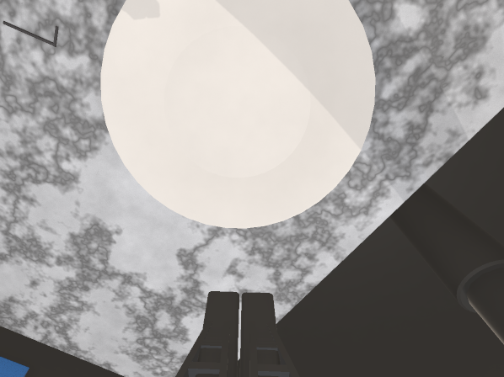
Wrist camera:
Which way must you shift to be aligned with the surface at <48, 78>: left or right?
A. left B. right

A

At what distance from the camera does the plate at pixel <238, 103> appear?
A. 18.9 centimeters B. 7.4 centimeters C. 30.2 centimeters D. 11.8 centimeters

C

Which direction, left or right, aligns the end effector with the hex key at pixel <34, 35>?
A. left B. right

A

